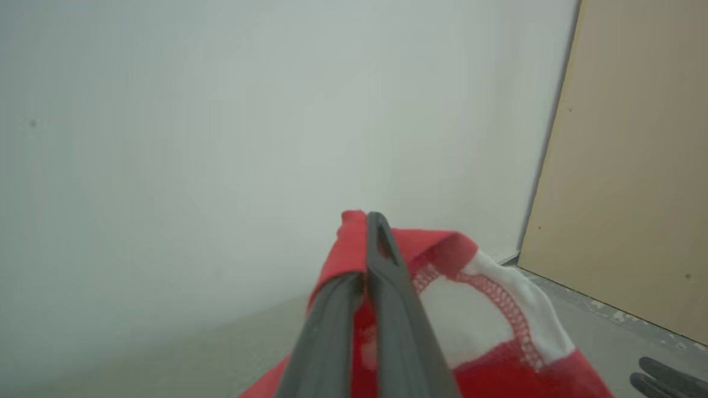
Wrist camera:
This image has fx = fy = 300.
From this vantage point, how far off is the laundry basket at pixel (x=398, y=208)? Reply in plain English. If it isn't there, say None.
None
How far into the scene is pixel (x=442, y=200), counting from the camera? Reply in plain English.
Estimated at 810 mm.
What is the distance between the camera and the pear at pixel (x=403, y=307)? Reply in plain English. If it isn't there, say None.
None
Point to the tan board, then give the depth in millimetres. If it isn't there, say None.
(x=656, y=165), 807 mm
